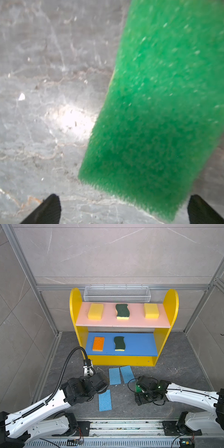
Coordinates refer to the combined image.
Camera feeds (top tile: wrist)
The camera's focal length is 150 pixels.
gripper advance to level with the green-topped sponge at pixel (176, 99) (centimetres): 2.9
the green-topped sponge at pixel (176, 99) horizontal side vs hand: right
